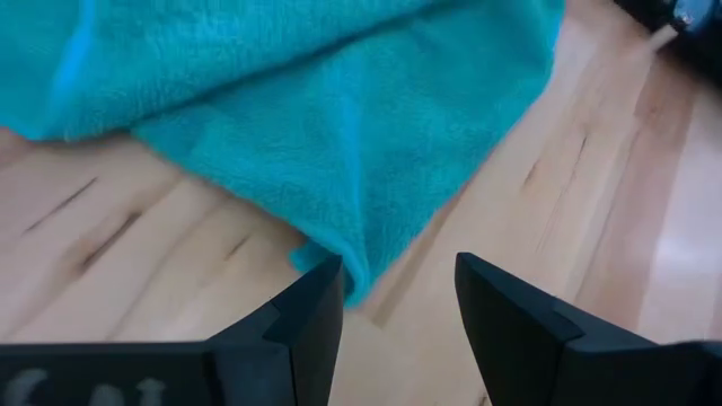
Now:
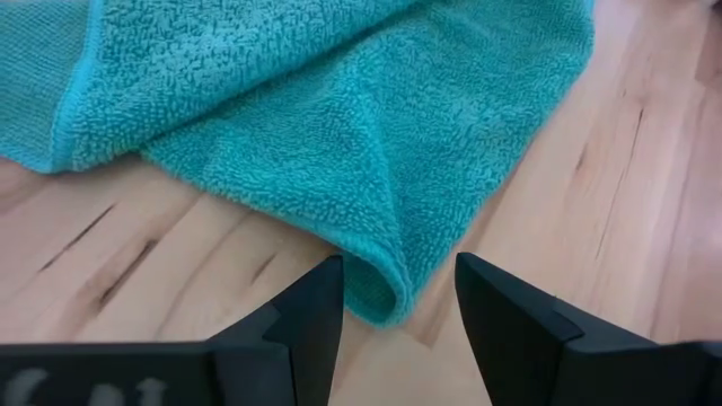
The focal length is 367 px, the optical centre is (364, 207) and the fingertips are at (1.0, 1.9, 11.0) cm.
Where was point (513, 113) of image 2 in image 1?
[475, 128]
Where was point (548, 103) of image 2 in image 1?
[506, 122]
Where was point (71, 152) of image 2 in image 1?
[64, 122]
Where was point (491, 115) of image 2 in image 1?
[455, 128]
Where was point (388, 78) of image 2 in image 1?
[368, 84]
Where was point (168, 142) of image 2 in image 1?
[158, 123]
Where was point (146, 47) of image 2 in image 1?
[141, 28]
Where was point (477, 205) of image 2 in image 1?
[435, 208]
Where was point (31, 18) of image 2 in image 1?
out of view
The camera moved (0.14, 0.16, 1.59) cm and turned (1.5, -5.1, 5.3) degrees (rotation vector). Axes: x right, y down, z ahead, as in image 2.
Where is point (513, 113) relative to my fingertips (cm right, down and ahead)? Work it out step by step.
In image 1: (475, 128)
Lens distortion: small, but the parallax is too slight for a reliable depth
Estimated depth ≈ 16.0 cm
Right of the camera = (x - centre x) × depth / focal length = (513 - 364) × 16.0 / 367 = 6.5 cm
Down from the camera = (y - centre y) × depth / focal length = (113 - 207) × 16.0 / 367 = -4.1 cm
Offset = (right, down, depth) - fingertips = (6.5, -4.1, 16.0) - (1.0, 1.9, 11.0) = (5.5, -6.0, 5.0) cm
Between the fingers? no
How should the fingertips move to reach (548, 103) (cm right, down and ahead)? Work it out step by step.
In image 1: (506, 122)
Lens distortion: small, but the parallax is too slight for a reliable depth
Estimated depth ≈ 16.8 cm
Right of the camera = (x - centre x) × depth / focal length = (548 - 364) × 16.8 / 367 = 8.4 cm
Down from the camera = (y - centre y) × depth / focal length = (103 - 207) × 16.8 / 367 = -4.8 cm
Offset = (right, down, depth) - fingertips = (8.4, -4.8, 16.8) - (1.0, 1.9, 11.0) = (7.4, -6.7, 5.8) cm
Between the fingers? no
